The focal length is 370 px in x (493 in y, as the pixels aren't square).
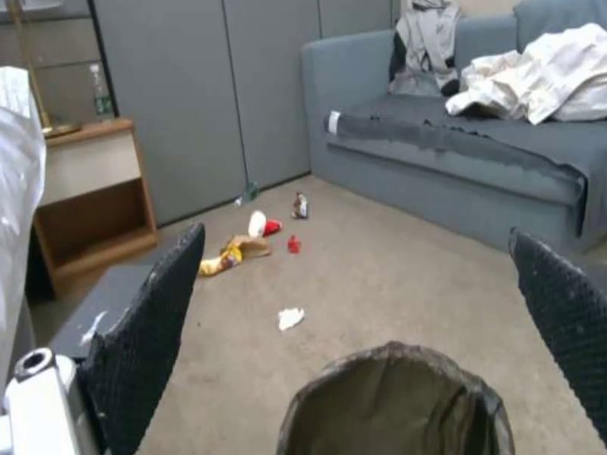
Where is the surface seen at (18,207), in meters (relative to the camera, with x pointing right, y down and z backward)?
(-0.635, -0.033, -0.837)

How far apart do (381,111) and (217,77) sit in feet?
2.602

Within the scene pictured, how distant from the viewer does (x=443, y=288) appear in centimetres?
110.7

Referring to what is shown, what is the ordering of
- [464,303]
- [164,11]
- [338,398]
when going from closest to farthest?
[338,398], [464,303], [164,11]

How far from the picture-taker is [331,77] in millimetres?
1904

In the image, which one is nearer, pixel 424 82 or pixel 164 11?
pixel 164 11

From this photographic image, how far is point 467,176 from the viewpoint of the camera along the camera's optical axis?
1.248 metres

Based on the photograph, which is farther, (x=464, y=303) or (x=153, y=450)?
(x=464, y=303)

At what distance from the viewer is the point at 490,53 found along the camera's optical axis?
1665 millimetres

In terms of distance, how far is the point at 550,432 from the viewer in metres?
0.684

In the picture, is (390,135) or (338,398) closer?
(338,398)

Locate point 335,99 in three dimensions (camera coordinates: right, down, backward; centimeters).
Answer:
(17.1, -50.0, -193.9)

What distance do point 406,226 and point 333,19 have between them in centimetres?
106.2

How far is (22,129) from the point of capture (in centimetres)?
103.6

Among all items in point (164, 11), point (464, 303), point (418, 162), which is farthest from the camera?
point (164, 11)

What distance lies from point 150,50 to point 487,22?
1.509 m

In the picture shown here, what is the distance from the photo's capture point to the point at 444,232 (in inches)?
54.71

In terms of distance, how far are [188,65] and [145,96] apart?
22.3 cm

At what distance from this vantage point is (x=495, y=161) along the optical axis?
3.758 ft

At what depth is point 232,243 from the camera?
1.446 m

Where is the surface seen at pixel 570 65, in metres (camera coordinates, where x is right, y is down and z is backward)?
(0.878, -0.399, -1.188)

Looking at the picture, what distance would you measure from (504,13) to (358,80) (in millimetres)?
726

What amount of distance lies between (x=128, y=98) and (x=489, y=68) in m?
1.528
